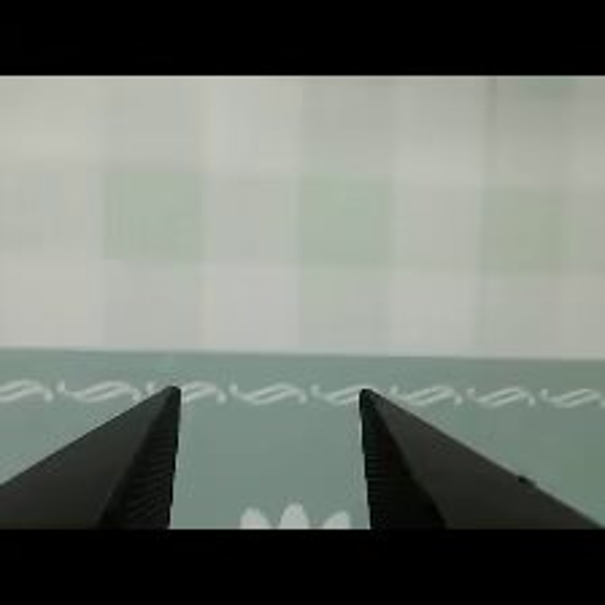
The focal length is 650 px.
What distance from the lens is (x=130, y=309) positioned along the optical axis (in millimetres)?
268

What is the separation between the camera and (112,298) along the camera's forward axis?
0.267m

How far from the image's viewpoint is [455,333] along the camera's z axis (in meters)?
0.287

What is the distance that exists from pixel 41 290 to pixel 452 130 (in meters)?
0.185

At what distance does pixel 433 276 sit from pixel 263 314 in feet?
0.250

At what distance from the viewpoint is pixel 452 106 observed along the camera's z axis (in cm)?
27.8

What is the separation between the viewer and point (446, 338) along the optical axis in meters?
0.287

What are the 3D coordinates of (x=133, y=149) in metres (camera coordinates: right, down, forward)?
(-0.060, -0.066, 0.262)

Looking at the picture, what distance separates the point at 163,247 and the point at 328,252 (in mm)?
69

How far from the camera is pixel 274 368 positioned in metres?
0.279

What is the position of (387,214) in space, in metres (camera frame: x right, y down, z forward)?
(0.045, -0.042, 0.278)

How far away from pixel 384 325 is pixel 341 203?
0.056 meters

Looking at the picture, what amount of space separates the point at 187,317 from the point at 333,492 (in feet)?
0.334

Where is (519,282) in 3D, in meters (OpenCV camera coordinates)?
(0.106, -0.014, 0.289)

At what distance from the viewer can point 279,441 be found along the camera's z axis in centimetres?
28.3

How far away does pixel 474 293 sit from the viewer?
0.941 feet

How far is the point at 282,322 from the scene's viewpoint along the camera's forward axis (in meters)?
0.277

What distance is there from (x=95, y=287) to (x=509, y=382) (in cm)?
18.6
